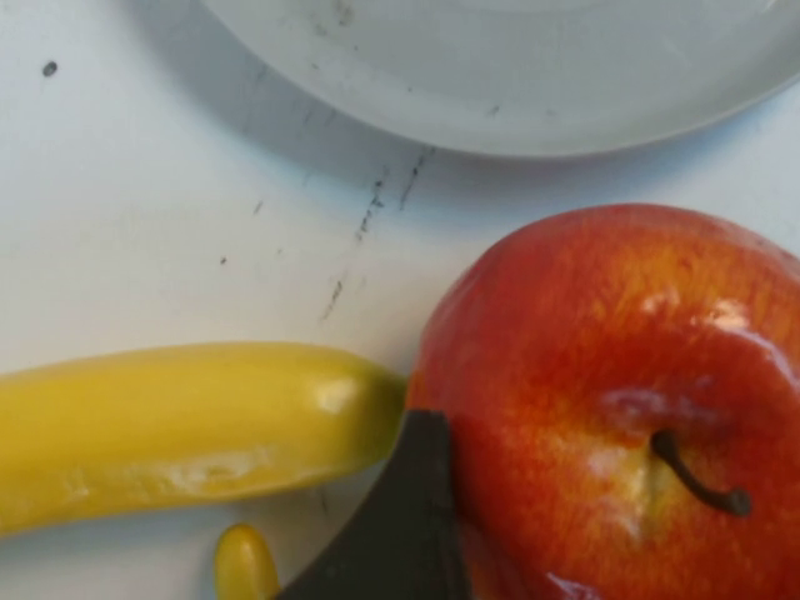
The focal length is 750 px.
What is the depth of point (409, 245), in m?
0.184
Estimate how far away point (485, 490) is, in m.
0.101
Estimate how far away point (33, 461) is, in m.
0.160
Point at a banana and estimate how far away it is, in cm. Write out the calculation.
Location: (179, 425)
Edges: (185, 347), (209, 501)
Apparent size = √((209 − 185)² + (501 − 347)²) = 156 px
Physical size ≈ 3.4 cm
Depth = focal length × physical size ÷ apparent size = 750 × 3.4 ÷ 156 = 16.3 cm
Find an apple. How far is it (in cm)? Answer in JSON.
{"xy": [609, 363], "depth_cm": 10.2}
